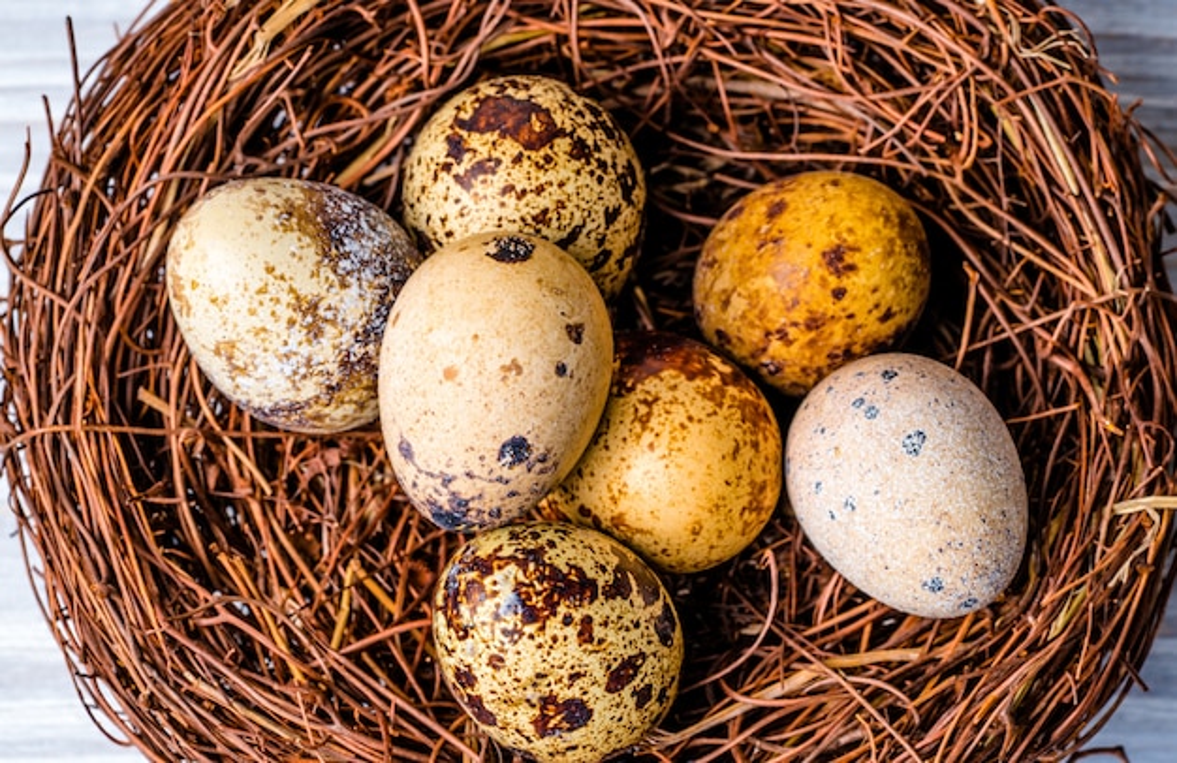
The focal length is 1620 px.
Q1. How wide does the hand have to open to take the tan speckled egg at (493, 376)? Give it in inches.
A1. 1.0

Q2. What's the distance to the tan speckled egg at (493, 376) from the camera position? Give it in inches.
A2. 6.9

